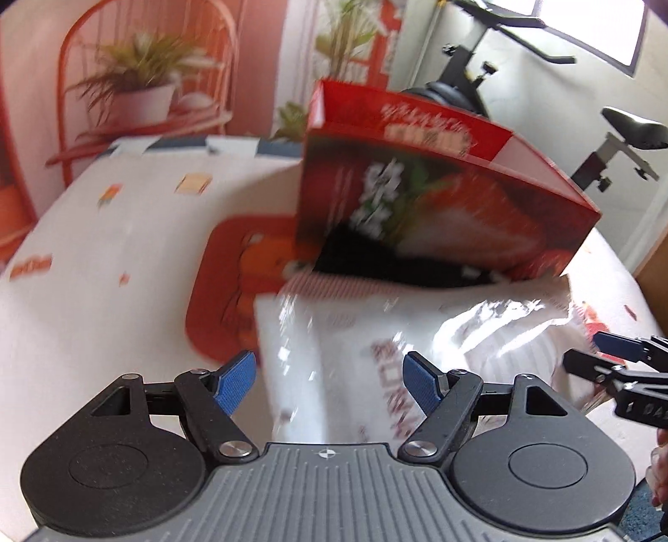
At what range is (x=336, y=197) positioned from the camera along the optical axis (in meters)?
0.239

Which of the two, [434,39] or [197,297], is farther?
[434,39]

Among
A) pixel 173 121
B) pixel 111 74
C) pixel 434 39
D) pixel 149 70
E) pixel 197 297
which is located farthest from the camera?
pixel 434 39

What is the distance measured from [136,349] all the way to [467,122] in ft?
1.578

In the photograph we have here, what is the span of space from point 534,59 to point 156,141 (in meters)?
1.309

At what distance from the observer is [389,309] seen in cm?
22.3

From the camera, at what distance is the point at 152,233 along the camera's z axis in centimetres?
28.2

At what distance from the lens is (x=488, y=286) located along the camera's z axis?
0.257 meters

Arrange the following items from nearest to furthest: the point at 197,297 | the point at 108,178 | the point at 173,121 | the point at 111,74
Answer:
the point at 197,297, the point at 108,178, the point at 111,74, the point at 173,121

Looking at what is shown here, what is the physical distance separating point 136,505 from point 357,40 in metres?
0.951

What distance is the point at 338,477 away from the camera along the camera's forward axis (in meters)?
0.051

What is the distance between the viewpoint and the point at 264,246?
0.974 ft

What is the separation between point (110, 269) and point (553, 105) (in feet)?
4.497

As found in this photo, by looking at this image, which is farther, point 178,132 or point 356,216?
point 178,132

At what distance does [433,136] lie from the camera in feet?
1.345

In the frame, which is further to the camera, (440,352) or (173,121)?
(173,121)

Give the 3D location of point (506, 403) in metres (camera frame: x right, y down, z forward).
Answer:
(0.056, 0.042, 0.084)

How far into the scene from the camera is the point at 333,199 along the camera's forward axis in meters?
0.241

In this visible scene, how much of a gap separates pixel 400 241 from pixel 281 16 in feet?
2.169

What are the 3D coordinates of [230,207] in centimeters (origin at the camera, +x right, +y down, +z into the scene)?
(-11.5, -7.2, 33.3)

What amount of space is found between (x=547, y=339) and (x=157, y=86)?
0.773 metres

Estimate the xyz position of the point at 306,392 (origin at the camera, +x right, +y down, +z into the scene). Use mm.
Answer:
(-16, 71, 174)

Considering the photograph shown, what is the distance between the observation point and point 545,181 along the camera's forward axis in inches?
12.68
